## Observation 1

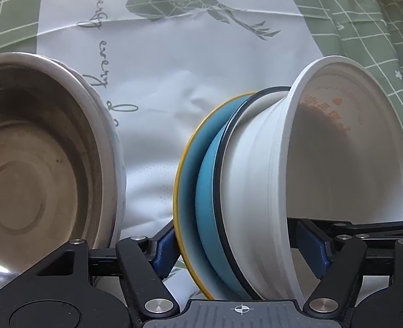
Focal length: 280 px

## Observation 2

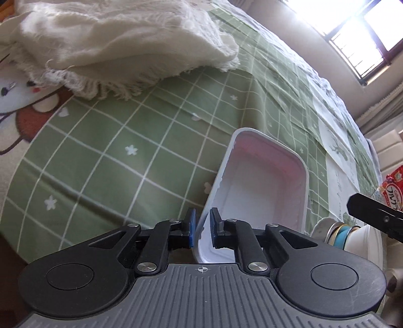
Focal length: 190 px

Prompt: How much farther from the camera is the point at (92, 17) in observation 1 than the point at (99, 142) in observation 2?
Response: 4.6 centimeters.

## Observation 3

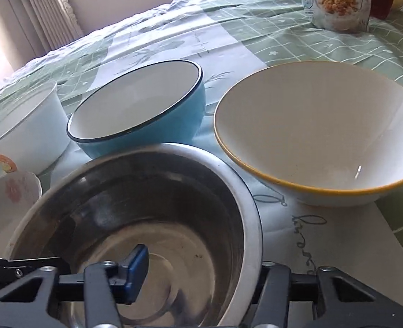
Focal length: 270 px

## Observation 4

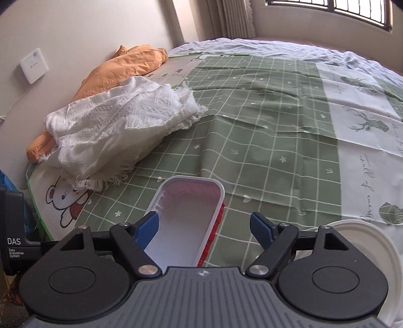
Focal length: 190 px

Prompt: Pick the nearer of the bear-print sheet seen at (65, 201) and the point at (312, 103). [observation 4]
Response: The bear-print sheet seen at (65, 201).

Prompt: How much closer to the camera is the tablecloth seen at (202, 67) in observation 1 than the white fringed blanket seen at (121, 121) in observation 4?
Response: 15.8 centimeters.

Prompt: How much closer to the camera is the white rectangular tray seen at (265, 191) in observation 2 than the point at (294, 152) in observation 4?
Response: 13.6 centimeters.

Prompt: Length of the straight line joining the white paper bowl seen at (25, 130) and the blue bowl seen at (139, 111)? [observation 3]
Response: 13.9 centimeters.

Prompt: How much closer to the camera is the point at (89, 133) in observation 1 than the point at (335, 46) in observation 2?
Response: 120.7 centimeters.

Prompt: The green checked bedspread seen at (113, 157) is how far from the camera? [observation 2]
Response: 18.7 centimeters.

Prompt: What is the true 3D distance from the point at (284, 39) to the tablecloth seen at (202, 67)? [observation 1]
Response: 11.1 centimeters.

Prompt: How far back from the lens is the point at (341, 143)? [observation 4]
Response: 34.6 centimeters.

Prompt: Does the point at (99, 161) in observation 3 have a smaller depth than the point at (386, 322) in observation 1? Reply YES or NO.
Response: NO.

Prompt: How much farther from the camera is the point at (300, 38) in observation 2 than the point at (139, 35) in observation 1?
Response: 124.0 centimeters.

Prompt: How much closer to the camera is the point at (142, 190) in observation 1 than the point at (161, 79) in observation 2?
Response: 7.1 centimeters.

